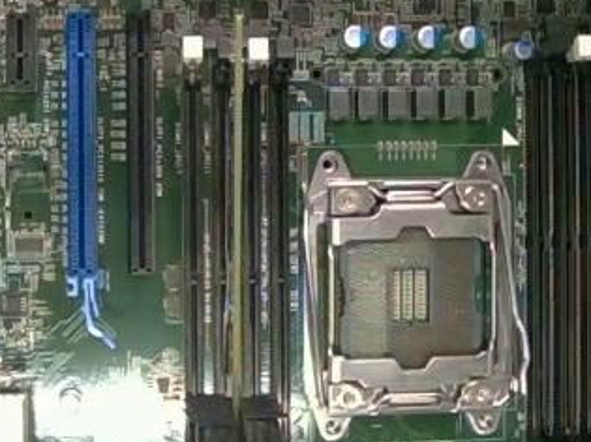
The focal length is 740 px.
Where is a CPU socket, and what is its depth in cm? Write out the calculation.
Position in the image: (415, 328)
Edges: (411, 179), (419, 411)
Size in pixels = √((419 - 411)² + (411 - 179)²) = 232 px
True size ≈ 8.4 cm
Distance = focal length × true size / size in pixels = 740 × 8.4 / 232 = 26.8 cm
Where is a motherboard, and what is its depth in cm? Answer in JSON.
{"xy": [111, 160], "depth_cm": 26.4}
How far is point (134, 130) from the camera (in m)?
0.26
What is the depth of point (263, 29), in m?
0.27
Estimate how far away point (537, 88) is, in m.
0.27
